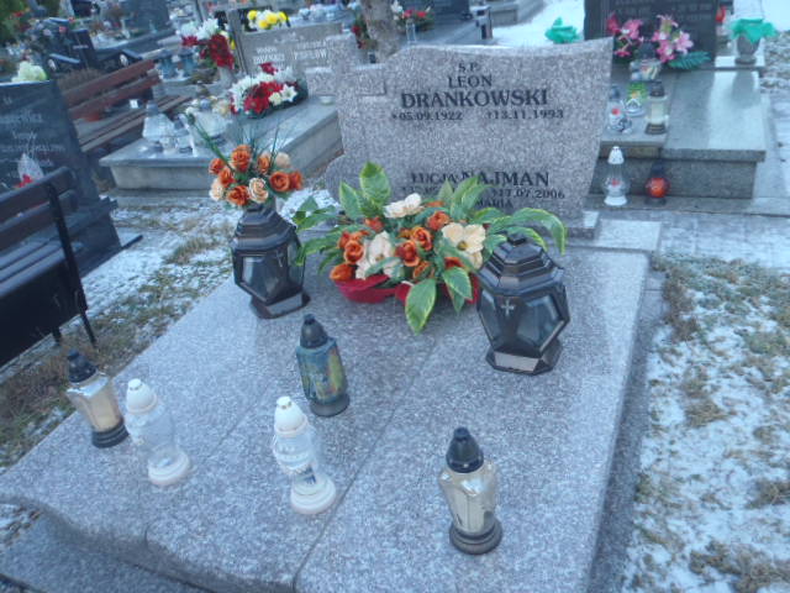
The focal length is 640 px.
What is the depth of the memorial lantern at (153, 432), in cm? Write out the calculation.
Edge pixels: (130, 380), (175, 483)
Real span ≈ 24.2 cm
Apparent span = √((175 − 130)² + (483 − 380)²) = 112 px
Depth = focal length × real span ÷ apparent span = 640 × 24.2 ÷ 112 = 138.3 cm
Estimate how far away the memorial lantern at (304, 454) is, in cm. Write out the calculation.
Edge pixels: (278, 397), (321, 512)
Real span ≈ 25.9 cm
Apparent span = √((321 − 278)² + (512 − 397)²) = 123 px
Depth = focal length × real span ÷ apparent span = 640 × 25.9 ÷ 123 = 134.8 cm
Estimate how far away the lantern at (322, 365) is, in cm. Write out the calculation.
Edge pixels: (307, 314), (333, 416)
Real span ≈ 24.4 cm
Apparent span = √((333 − 307)² + (416 − 314)²) = 105 px
Depth = focal length × real span ÷ apparent span = 640 × 24.4 ÷ 105 = 148.7 cm
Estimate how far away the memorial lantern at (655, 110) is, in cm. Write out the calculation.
Edge pixels: (659, 80), (655, 134)
Real span ≈ 28.1 cm
Apparent span = √((659 − 655)² + (134 − 80)²) = 54 px
Depth = focal length × real span ÷ apparent span = 640 × 28.1 ÷ 54 = 333.0 cm
